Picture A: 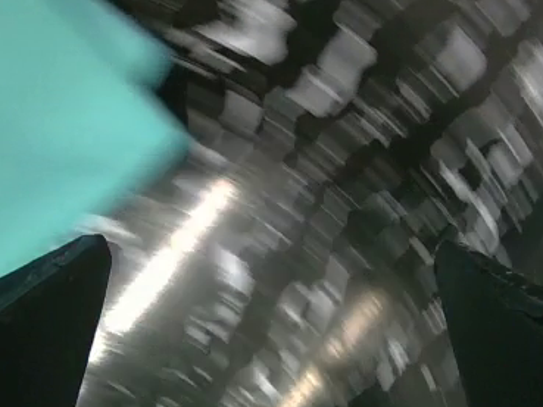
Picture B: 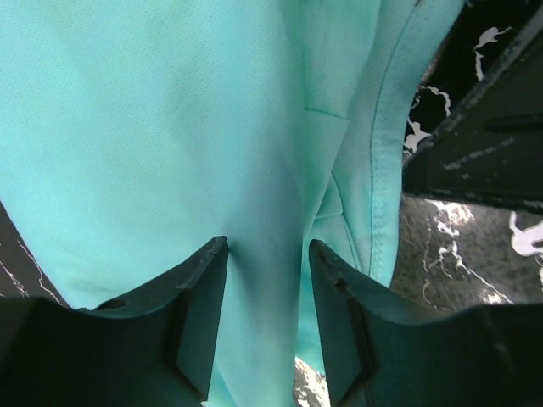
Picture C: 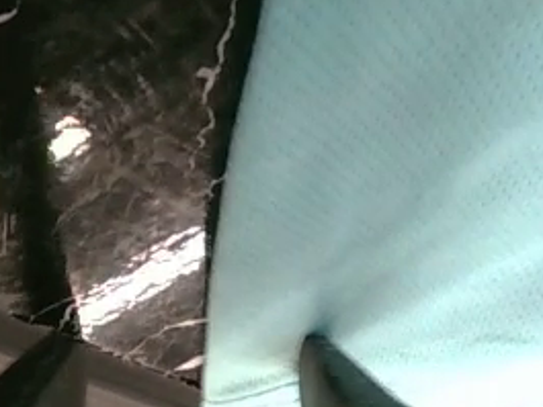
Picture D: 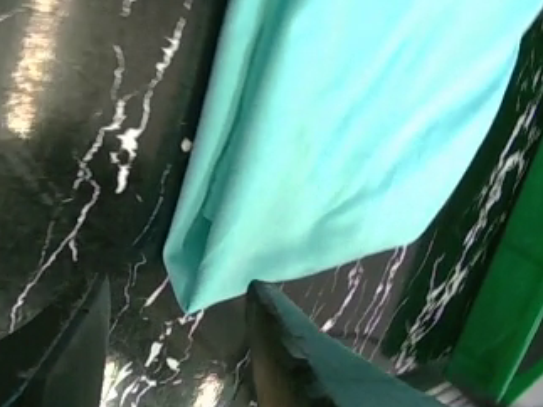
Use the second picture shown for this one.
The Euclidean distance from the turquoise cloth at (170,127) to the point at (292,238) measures 7.4cm.
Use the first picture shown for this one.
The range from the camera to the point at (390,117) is 34.3cm.
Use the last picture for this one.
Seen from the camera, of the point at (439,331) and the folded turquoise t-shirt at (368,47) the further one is the point at (439,331).
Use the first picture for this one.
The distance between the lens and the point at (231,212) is 33.3cm.
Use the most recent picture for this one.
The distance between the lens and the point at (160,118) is 25.1cm.
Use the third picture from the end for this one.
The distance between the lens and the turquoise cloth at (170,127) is 14.7cm.
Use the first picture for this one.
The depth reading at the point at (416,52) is 33.8cm.
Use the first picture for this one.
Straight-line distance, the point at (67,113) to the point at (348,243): 17.8cm.
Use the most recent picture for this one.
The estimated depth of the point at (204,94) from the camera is 26.3cm.
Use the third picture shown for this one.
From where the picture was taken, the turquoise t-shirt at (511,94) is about 10.1cm away.
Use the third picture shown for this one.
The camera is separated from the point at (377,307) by 13.7cm.
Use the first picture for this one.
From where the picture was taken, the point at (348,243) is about 35.3cm away.
